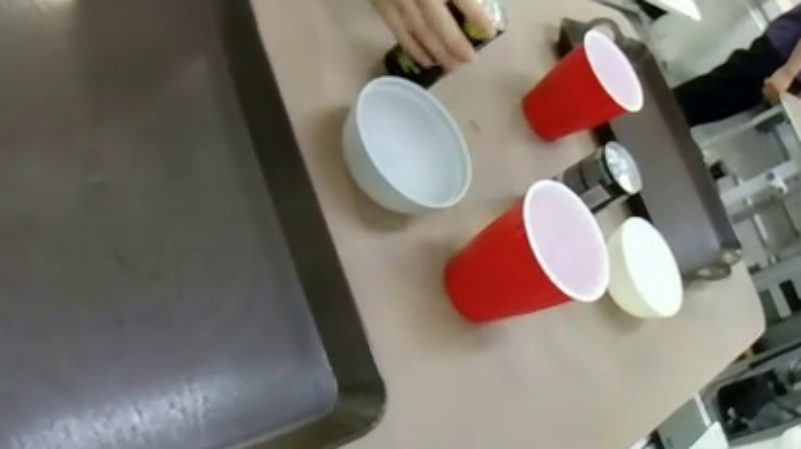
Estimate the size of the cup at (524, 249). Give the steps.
True size ~ 12.5 cm
Opposite edges: (448, 264), (602, 234)
Size in the image = sqrt((602 - 448)**2 + (264 - 234)**2) = 157 px
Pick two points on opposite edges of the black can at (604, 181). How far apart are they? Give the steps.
True size ~ 5.0 cm
Opposite edges: (588, 155), (618, 202)
Size in the image = sqrt((618 - 588)**2 + (202 - 155)**2) = 56 px
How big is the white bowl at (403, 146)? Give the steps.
True size ~ 11.1 cm
Opposite edges: (356, 101), (457, 203)
Size in the image = sqrt((457 - 356)**2 + (203 - 101)**2) = 144 px
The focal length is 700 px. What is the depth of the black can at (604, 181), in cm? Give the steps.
Depth = focal length * true size / size in the image = 700 * 5.0 / 56 = 62.5 cm
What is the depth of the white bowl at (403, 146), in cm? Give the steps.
Depth = focal length * true size / size in the image = 700 * 11.1 / 144 = 54.0 cm
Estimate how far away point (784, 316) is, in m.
2.554
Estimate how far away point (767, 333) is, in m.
2.612
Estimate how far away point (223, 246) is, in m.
0.414
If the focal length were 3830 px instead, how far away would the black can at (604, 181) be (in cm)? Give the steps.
Depth = focal length * true size / size in the image = 3830 * 5.0 / 56 = 342.0 cm
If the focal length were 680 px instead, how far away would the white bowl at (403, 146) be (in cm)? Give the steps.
Depth = focal length * true size / size in the image = 680 * 11.1 / 144 = 52.4 cm
